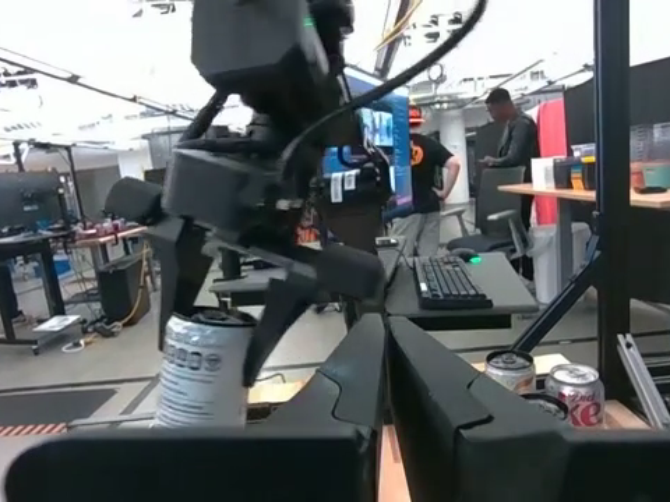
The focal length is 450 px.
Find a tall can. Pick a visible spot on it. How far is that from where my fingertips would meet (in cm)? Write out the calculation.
Where the fingertips would meet: at (385, 334), depth: about 11.0 cm
Tall can: at (204, 395), depth: about 26.7 cm
Ahead = object depth - fingertip depth = 26.7 - 11.0 = 15.7 cm
Right of the fingertips: about -9.2 cm
Down from the fingertips: about 6.4 cm
Total distance = sqrt(ahead^2 + right^2 + down^2) = sqrt(15.7^2 + (-9.2)^2 + 6.4^2) = 19.3 cm
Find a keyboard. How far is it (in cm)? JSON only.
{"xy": [448, 292], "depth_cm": 104.8}
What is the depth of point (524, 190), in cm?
314.8
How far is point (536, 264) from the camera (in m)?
3.50
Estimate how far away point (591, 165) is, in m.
2.54
